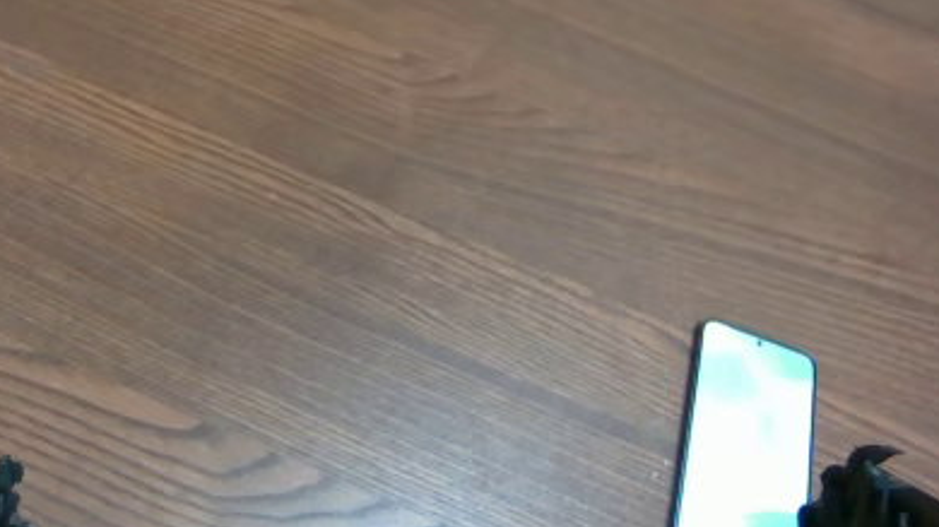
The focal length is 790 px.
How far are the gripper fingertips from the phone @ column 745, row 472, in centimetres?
40.7 cm in a straight line.
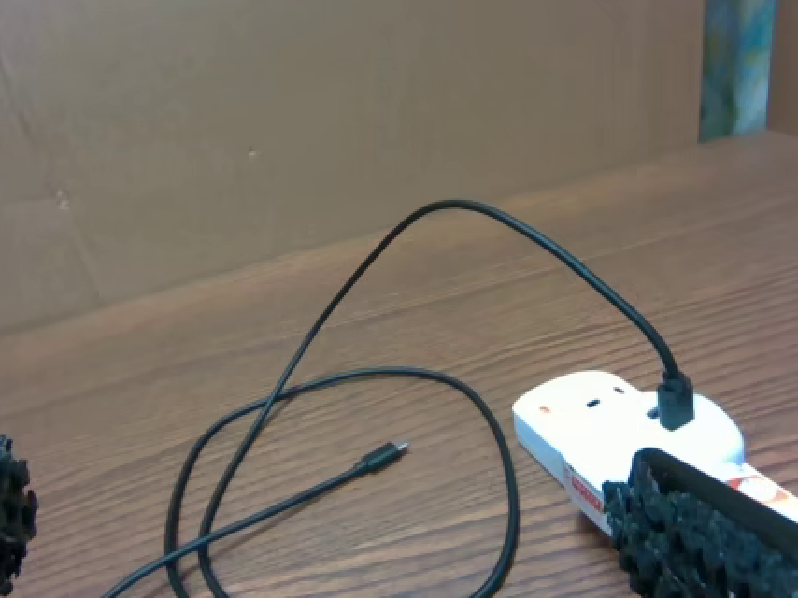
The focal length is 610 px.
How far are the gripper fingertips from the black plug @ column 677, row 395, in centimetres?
22.0 cm in a straight line.
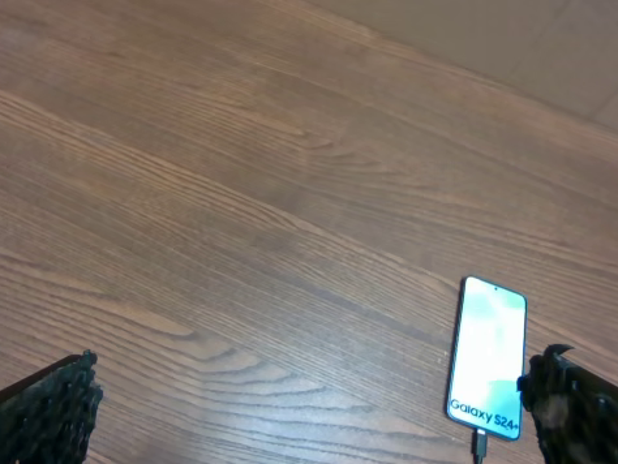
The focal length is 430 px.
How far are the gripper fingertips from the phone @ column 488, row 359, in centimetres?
40.7 cm in a straight line.
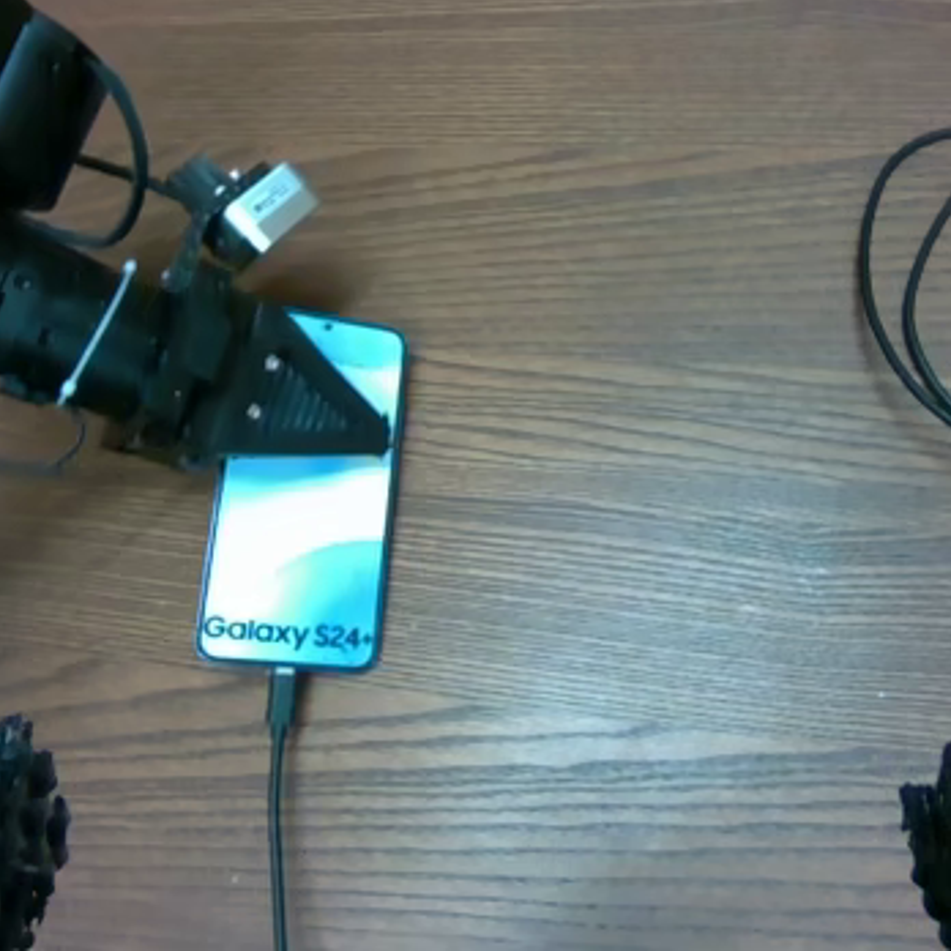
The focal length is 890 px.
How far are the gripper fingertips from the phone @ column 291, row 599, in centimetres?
30.2 cm in a straight line.
